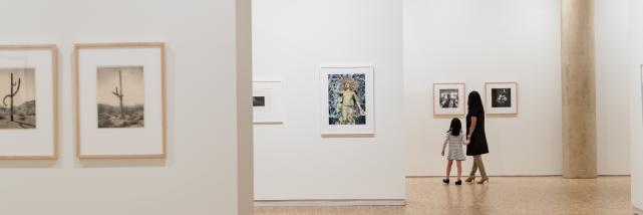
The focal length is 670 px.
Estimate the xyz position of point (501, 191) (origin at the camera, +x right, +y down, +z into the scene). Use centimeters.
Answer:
(440, 205, 1647)

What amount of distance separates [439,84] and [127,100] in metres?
15.1

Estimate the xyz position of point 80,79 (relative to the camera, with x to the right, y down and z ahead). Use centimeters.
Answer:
(-219, -25, 612)

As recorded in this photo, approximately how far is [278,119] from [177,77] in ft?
26.5

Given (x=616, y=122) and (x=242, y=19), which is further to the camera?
(x=616, y=122)

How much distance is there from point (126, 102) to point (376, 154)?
843 cm

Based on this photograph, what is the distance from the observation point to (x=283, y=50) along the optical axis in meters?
14.1

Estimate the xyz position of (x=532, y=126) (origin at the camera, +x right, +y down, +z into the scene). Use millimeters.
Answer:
(6381, 562, 20375)

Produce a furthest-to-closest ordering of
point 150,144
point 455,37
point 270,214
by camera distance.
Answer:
point 455,37 > point 270,214 > point 150,144

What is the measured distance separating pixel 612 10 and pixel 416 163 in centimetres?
743

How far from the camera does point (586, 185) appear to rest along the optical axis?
1775 centimetres

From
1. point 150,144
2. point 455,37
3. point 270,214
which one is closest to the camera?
point 150,144

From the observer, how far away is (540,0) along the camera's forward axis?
20328 millimetres

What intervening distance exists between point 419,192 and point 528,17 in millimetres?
7279

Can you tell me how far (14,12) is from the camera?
617 cm

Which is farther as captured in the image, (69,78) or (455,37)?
(455,37)

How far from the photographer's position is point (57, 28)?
242 inches

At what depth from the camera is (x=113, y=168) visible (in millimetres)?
6164

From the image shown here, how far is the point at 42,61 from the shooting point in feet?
20.1

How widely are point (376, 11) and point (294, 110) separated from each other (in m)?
2.66

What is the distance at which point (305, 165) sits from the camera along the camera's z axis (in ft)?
46.2

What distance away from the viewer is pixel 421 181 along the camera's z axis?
19031 millimetres
